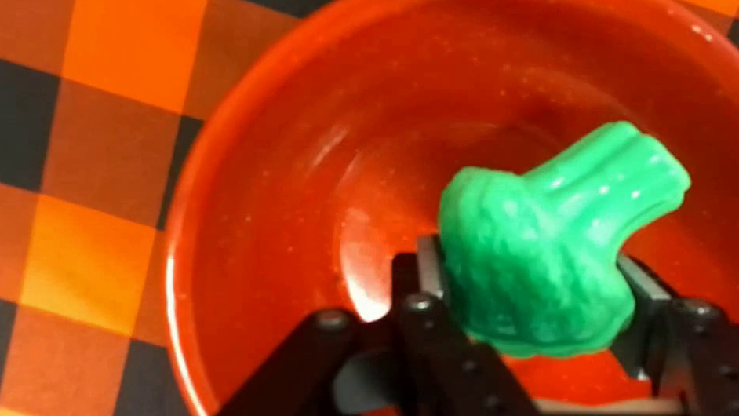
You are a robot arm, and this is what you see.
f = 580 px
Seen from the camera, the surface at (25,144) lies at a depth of 0.202 m.
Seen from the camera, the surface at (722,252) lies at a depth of 0.150 m.
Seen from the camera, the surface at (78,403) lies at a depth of 0.219 m.
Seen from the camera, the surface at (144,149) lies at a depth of 0.199 m.
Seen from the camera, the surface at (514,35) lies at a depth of 0.147 m.
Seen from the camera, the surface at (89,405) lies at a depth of 0.219 m.
